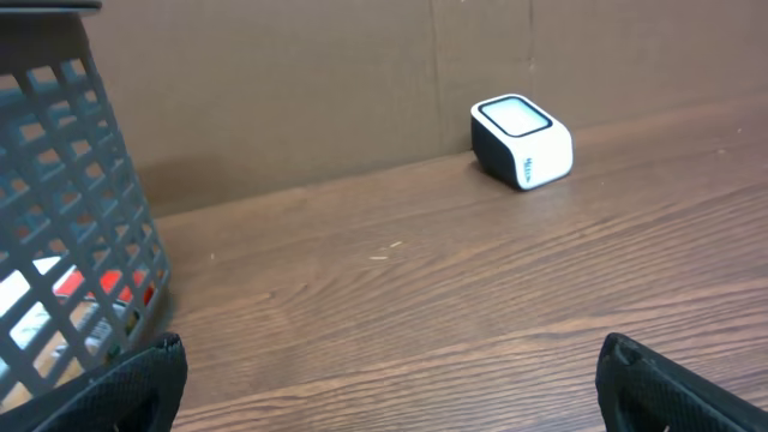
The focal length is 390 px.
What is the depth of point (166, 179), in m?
0.62
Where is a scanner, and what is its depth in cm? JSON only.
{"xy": [521, 142], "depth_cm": 47.6}
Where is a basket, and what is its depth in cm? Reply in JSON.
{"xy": [72, 216], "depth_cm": 26.1}
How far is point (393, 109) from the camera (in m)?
0.60
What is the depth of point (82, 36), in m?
0.30
